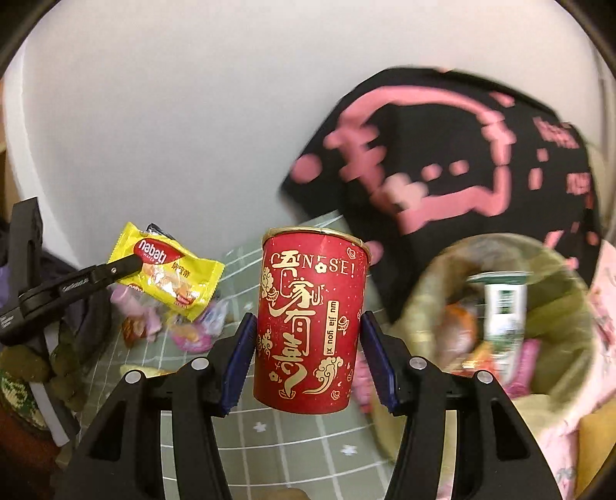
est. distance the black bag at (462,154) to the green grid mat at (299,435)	41.6 cm
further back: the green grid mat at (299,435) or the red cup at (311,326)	The green grid mat
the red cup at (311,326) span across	4.8 cm
